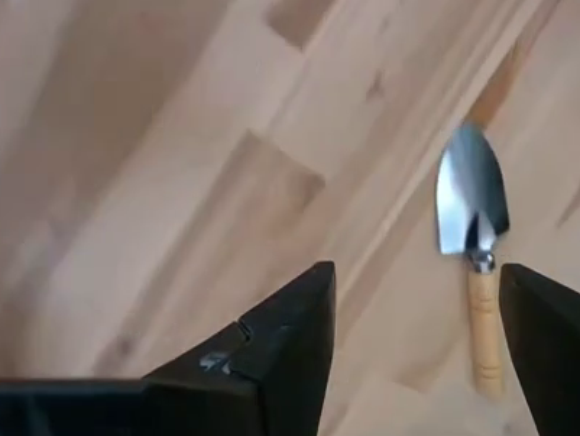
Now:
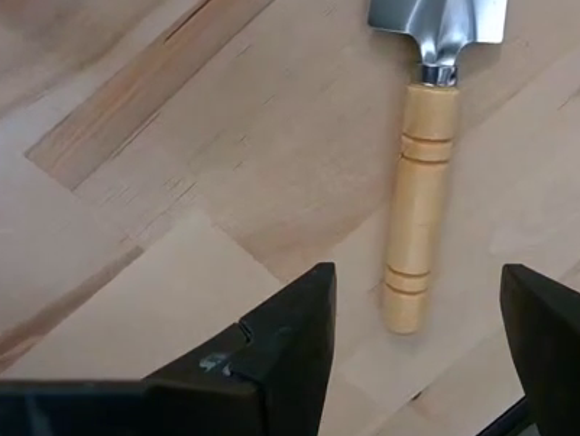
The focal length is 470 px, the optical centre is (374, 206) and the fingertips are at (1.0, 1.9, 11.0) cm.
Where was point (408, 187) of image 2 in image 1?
[480, 323]
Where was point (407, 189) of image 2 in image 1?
[479, 324]
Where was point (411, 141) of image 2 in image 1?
[478, 301]
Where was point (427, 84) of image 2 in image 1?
[478, 273]
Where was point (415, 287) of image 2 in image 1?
[494, 374]
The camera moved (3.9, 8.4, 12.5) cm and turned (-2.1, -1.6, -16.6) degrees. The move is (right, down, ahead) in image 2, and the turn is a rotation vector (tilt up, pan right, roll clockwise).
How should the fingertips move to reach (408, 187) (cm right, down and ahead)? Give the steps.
In image 1: (480, 323)
Lens distortion: small
With the camera's turn undone = (480, 323) rotated by (2.1, 1.6, 16.6) degrees = (457, 333)
Parallax in y = 333 - 187 = 146 px
Pixels from centre = 333 - 206 = 127 px
Depth = (focal length * move down - pixels from centre * move ahead) / parallax = (470 * 8.4 - 127 * 12.5) / 146 = (3948 - 1587.5) / 146 = 2360.5 / 146 = 16.2 cm
Right of the camera = (x - centre x) * depth / focal length = (408 - 374) * 16.2 / 470 = 1.2 cm
Down from the camera = (y - centre y) * depth / focal length = (187 - 206) * 16.2 / 470 = -0.7 cm
From the fingertips = (right, down, depth) - fingertips = (1.2, -0.7, 16.2) - (1.0, 1.9, 11.0) = (0.2, -2.6, 5.2) cm
Is that point where the fingertips would close? no
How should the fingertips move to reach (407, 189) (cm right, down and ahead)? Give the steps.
In image 1: (479, 324)
Lens distortion: small
With the camera's turn undone = (479, 324) rotated by (2.1, 1.6, 16.6) degrees = (456, 333)
Parallax in y = 333 - 189 = 144 px
Pixels from centre = 333 - 206 = 127 px
Depth = (focal length * move down - pixels from centre * move ahead) / parallax = (470 * 8.4 - 127 * 12.5) / 144 = (3948 - 1587.5) / 144 = 2360.5 / 144 = 16.4 cm
Right of the camera = (x - centre x) * depth / focal length = (407 - 374) * 16.4 / 470 = 1.2 cm
Down from the camera = (y - centre y) * depth / focal length = (189 - 206) * 16.4 / 470 = -0.6 cm
From the fingertips = (right, down, depth) - fingertips = (1.2, -0.6, 16.4) - (1.0, 1.9, 11.0) = (0.2, -2.5, 5.4) cm
Is that point where the fingertips would close? no
